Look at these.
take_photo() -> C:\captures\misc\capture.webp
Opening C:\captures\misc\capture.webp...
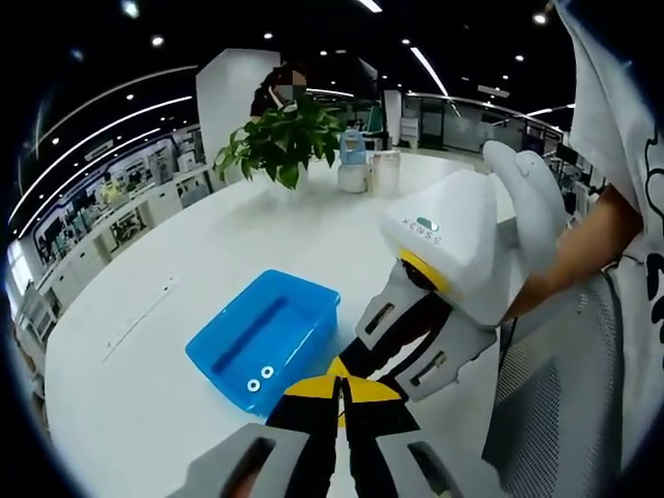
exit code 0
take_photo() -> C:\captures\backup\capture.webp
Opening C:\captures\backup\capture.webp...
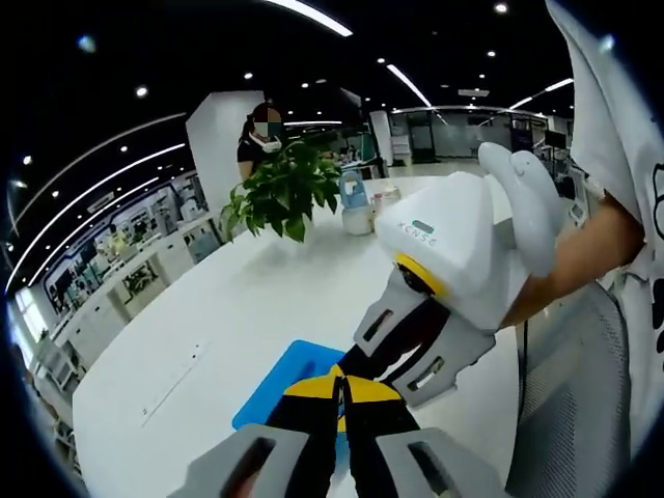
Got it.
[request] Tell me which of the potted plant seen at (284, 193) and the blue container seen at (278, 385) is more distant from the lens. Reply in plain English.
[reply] Seen from the camera, of the potted plant seen at (284, 193) and the blue container seen at (278, 385) the further one is the potted plant.
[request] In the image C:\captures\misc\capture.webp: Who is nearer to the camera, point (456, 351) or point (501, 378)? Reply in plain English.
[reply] When point (456, 351) and point (501, 378) are compared by distance to the camera, the closer is point (456, 351).
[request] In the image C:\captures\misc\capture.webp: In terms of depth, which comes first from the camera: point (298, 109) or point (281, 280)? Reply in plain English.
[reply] Weighing point (298, 109) against point (281, 280) for camera distance, the nearer is point (281, 280).
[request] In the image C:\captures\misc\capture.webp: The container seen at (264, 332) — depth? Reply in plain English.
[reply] Along the camera's viewing axis, the container seen at (264, 332) is 27.6 cm out.
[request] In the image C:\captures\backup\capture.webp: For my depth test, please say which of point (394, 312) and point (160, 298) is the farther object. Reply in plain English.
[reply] Measured from the camera, the farther of point (394, 312) and point (160, 298) is point (160, 298).
